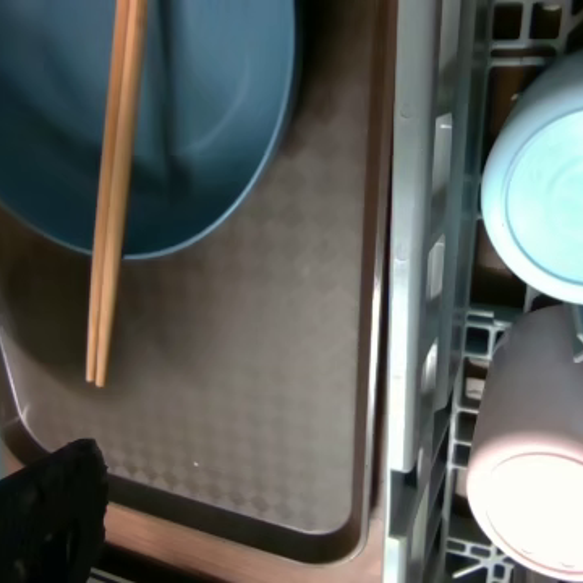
what is distance of the blue plate at (7,55) to the camera
Report lengths in centimetres.
27.1
What lateral offset separates the blue plate at (7,55) from the gripper's fingertips (centimetres)? Count right as positive.
-18.0
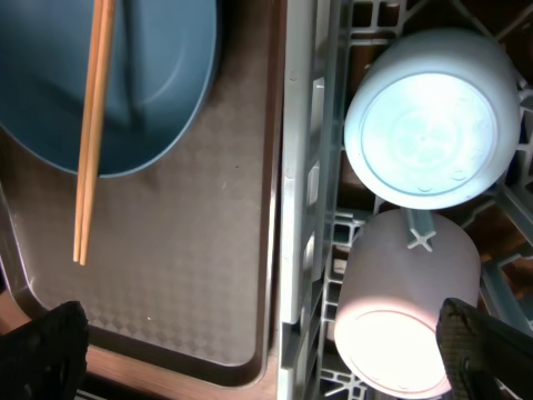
what is distance of the blue plate at (19,38) to the camera
Report lengths in centimetres.
27.1
What lateral offset separates the blue plate at (19,38) from the gripper's fingertips (centimetres)? Count right as positive.
-18.0
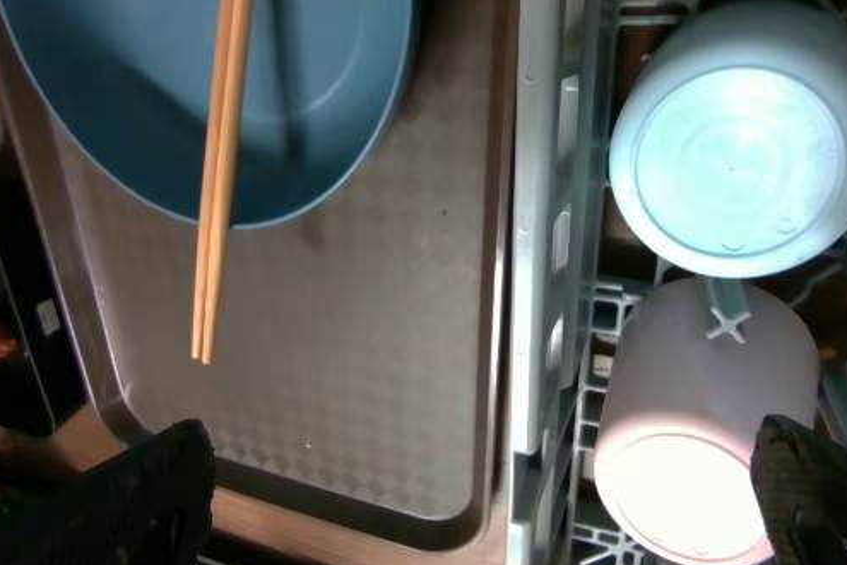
what is distance of the blue plate at (108,14) to the camera
Report lengths in centimetres.
27.1
What lateral offset separates the blue plate at (108,14) from the gripper's fingertips (centimetres)? Count right as positive.
-18.0
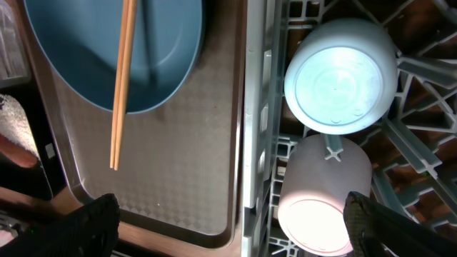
what is distance of the blue plate at (75,24) to the camera
Report lengths in centimetres.
27.1
What lateral offset separates the blue plate at (75,24) from the gripper's fingertips (centimetres)? Count right as positive.
-18.0
